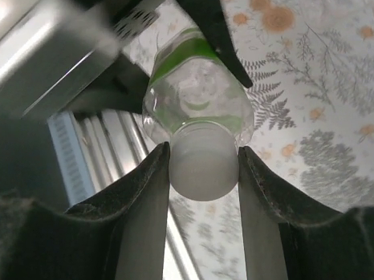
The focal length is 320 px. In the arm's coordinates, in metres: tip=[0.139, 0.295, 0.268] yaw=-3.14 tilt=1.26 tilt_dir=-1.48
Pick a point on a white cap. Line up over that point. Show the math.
White cap: pixel (204, 160)
Going straight down, the gripper lands at: (204, 150)
Offset right in the image ~ 0.003 m
Offset up in the image ~ -0.007 m
Image right, in the arm's axes = (cos(yaw), sin(yaw)) = (cos(-3.14), sin(-3.14)) = (-1.000, -0.002)
Image up, in the arm's axes = (-sin(yaw), cos(yaw)) = (0.002, -1.000)
Move = offset right * image right + offset up * image up = 0.003 * (-1.000, -0.002) + (-0.007) * (0.002, -1.000) = (-0.003, 0.007) m
New position = tip + move = (0.139, 0.295) + (-0.003, 0.007) = (0.136, 0.302) m
Length of the move = sqrt((-0.003)**2 + 0.007**2) = 0.008 m
Lined up to begin with (within 0.02 m)? 0.008 < 0.02, so yes
